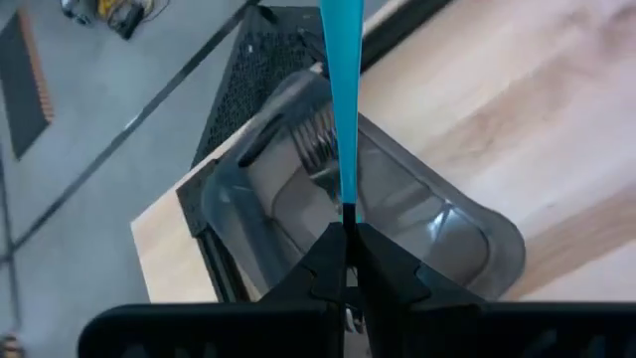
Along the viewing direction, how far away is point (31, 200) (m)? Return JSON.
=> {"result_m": 2.45}
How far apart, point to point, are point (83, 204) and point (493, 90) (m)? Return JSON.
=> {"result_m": 2.61}
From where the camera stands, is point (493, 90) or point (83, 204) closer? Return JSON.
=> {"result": "point (493, 90)"}
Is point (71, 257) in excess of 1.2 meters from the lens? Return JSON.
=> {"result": true}
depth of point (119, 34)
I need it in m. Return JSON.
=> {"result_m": 2.23}
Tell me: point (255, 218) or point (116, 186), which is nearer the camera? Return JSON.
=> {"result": "point (255, 218)"}
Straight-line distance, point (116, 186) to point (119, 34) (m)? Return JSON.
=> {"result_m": 1.08}
